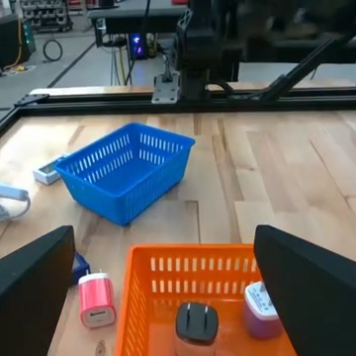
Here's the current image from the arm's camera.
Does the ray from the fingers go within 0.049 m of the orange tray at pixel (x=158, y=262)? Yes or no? no
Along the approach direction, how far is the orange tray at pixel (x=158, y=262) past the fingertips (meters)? Approx. 0.132 m.
